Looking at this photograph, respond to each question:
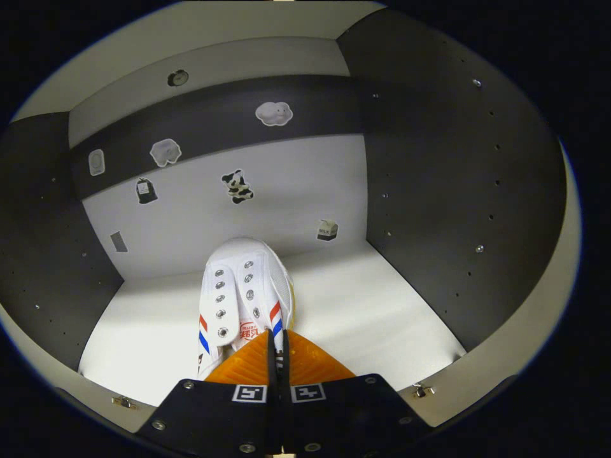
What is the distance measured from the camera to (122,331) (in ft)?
0.653

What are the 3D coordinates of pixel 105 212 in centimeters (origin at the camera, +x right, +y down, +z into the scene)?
(-39.2, -4.2, 25.4)

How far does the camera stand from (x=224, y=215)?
345 mm

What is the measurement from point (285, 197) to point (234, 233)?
0.124 meters

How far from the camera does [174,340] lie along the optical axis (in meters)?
0.216

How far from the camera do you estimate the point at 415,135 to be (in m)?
0.187

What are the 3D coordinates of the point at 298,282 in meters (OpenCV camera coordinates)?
(-0.010, 0.103, 0.337)

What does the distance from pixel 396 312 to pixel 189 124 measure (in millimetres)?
457

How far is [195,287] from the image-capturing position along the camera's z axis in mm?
335

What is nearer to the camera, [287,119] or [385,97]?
[385,97]

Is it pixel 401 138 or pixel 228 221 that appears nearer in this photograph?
pixel 401 138

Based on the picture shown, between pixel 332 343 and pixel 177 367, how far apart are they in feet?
0.717

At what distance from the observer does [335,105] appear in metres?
0.285

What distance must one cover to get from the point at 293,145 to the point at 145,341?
1.468 ft

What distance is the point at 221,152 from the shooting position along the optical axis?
0.288 m

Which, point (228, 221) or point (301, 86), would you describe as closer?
point (301, 86)

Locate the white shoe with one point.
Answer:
(242, 299)

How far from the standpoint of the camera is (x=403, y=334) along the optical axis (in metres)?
0.214
